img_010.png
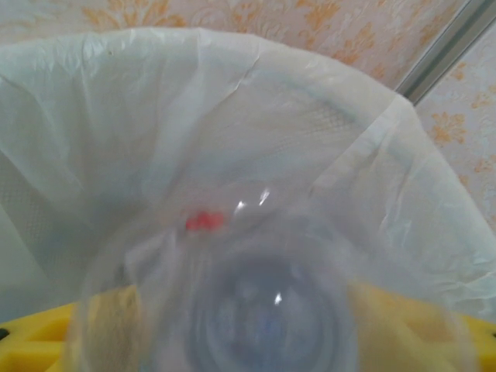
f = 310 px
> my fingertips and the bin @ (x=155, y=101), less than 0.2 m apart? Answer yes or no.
yes
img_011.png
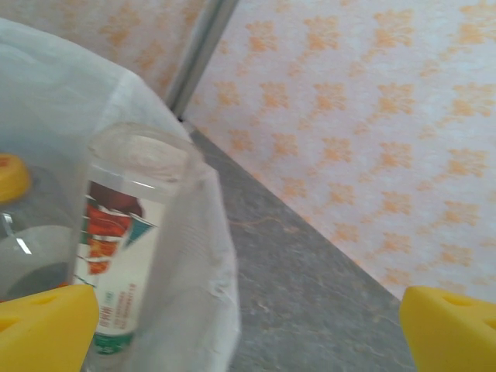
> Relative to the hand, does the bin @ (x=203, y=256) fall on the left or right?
left
